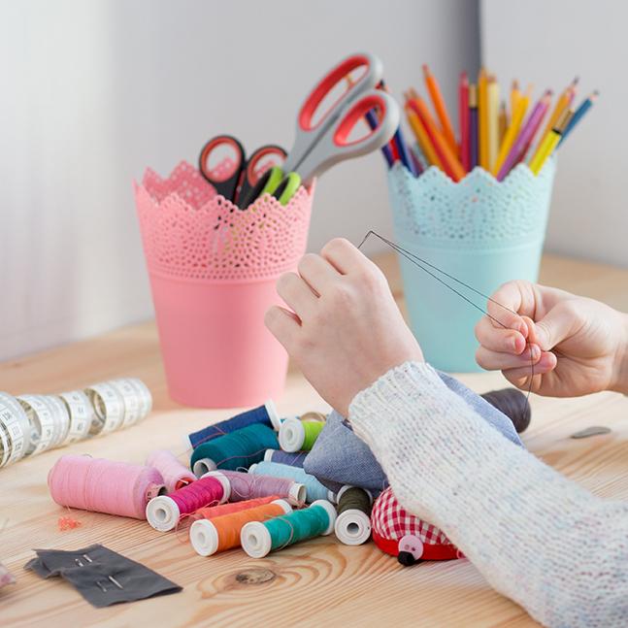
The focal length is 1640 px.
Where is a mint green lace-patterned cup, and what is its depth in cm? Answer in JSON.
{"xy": [466, 248], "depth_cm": 124.9}
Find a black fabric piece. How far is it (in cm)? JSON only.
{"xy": [102, 576], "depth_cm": 95.0}
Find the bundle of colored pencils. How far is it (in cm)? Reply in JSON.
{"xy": [489, 127], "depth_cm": 128.7}
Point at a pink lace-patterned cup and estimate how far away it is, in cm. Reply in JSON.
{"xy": [218, 284], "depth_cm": 117.7}
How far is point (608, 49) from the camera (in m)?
1.47
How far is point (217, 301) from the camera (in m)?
1.18
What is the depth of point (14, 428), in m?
1.09
